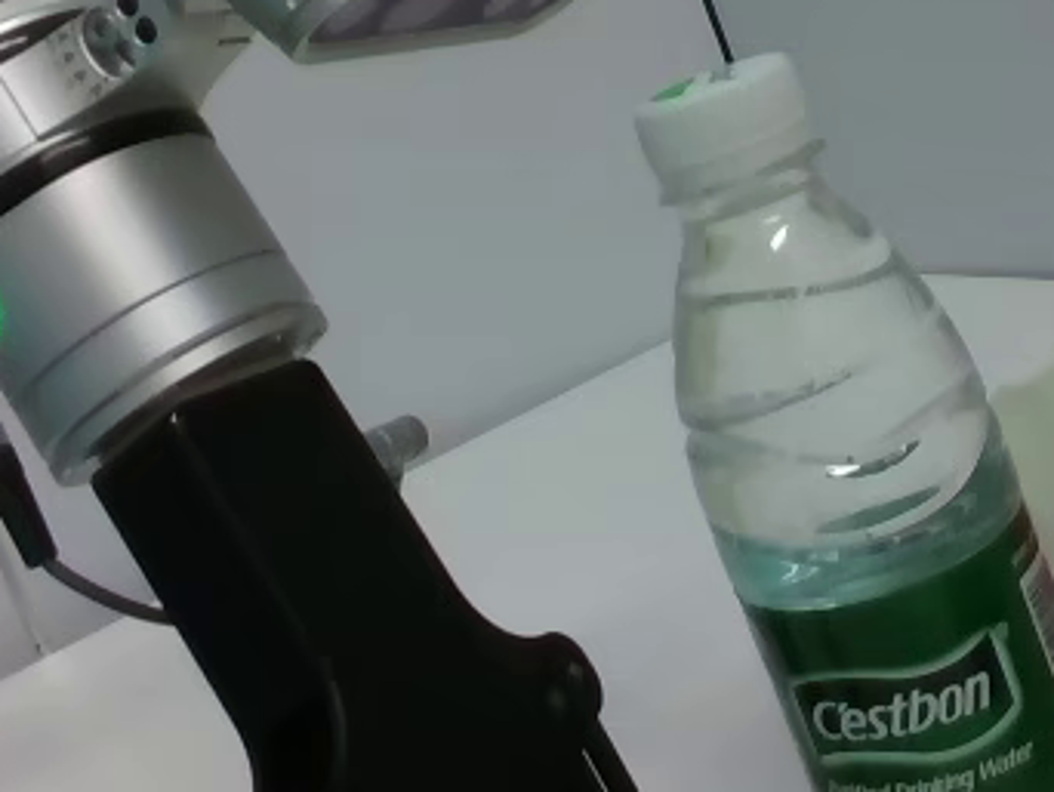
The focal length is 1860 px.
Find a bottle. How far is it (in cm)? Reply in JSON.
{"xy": [886, 525], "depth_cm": 33.7}
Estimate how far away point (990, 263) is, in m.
0.819
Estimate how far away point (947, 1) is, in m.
0.774
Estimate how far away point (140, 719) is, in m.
0.671
